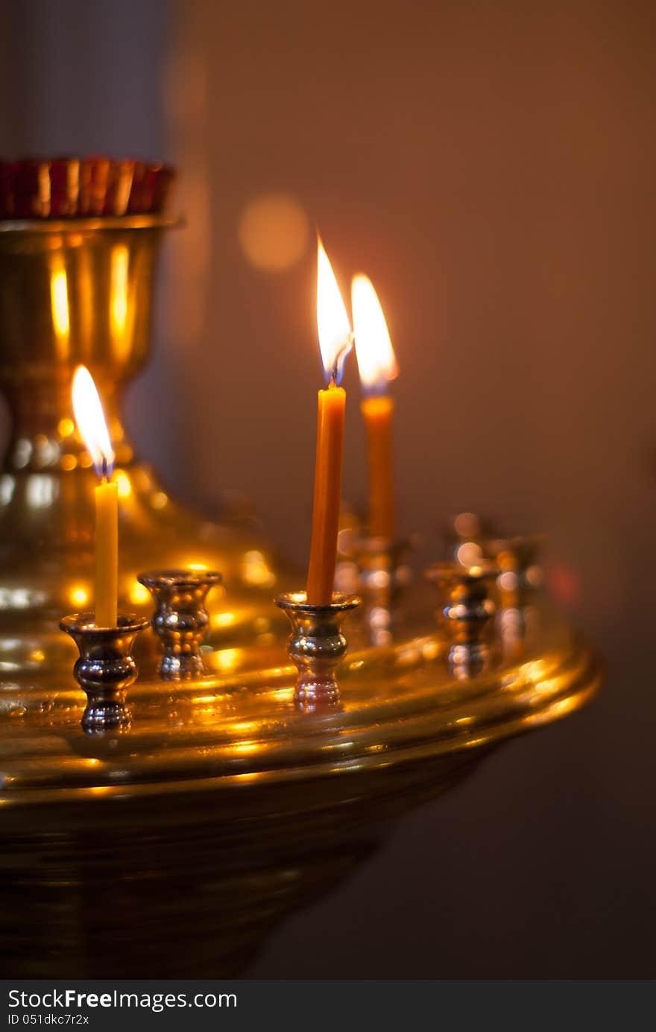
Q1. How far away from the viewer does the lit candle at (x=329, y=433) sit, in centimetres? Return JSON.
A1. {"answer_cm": 49.3}

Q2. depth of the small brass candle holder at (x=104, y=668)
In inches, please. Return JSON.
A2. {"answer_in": 18.7}

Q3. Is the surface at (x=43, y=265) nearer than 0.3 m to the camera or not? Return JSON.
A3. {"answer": false}

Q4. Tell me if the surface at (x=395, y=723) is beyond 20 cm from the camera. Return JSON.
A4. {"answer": true}

